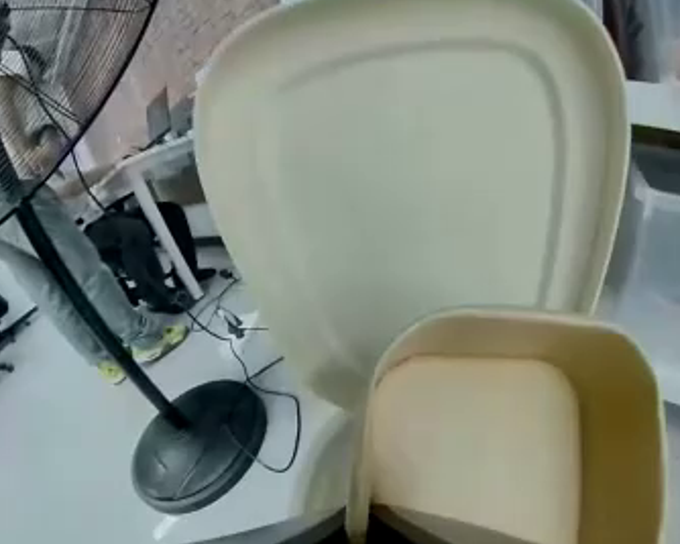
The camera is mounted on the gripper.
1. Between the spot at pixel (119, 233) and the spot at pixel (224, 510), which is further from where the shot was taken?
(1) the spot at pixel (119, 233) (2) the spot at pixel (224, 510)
1
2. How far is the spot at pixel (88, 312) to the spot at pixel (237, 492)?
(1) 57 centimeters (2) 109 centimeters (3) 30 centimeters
1
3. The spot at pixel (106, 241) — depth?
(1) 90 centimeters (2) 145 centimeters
2
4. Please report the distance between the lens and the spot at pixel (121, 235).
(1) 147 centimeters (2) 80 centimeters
1
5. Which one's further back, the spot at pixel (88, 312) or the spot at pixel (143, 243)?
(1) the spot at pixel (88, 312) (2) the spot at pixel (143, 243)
2
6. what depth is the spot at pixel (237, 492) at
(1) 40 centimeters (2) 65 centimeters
2
